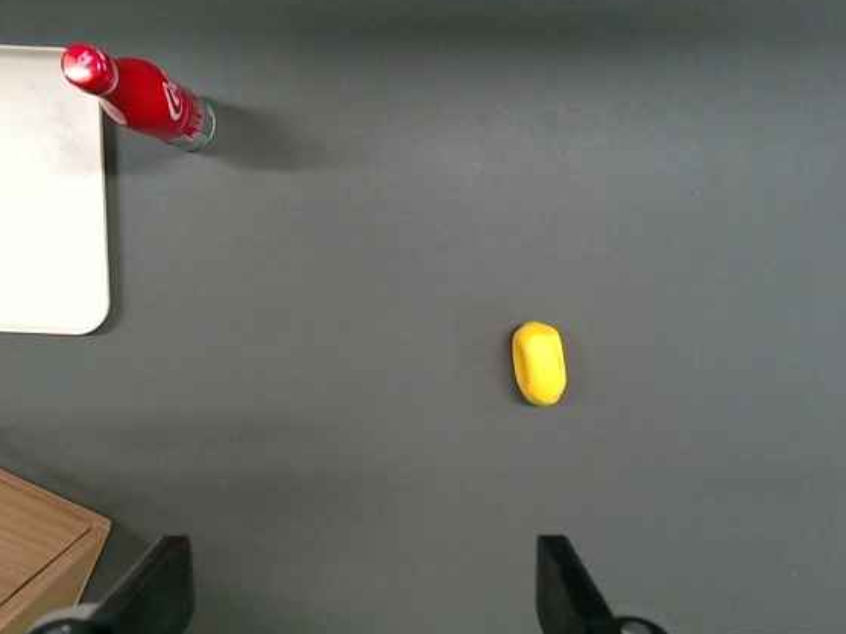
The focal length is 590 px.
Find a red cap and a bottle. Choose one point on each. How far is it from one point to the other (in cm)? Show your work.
Red cap: pixel (88, 67), depth ≈ 37.4 cm
Bottle: pixel (149, 102), depth ≈ 43.3 cm
Offset in the image plane ≈ 1.5 cm
Depth offset = 43.3 - 37.4 = 5.9 cm
Straight-line distance = √(offset in the image plane² + depth offset²) = √(1.5² + 5.9²) = 6.1 cm
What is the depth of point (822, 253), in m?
0.575
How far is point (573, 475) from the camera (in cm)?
61.3
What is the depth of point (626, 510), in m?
0.620
